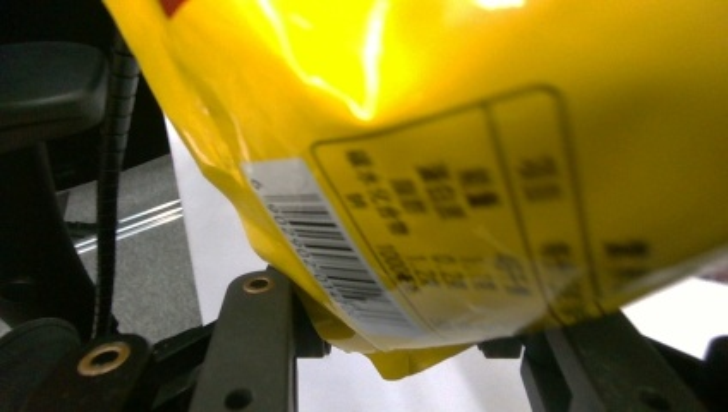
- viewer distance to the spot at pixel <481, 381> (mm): 157
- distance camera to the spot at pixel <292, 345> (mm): 64
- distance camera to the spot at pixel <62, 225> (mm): 251
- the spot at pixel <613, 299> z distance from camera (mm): 54
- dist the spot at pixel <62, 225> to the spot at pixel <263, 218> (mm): 266
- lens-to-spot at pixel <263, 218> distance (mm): 63
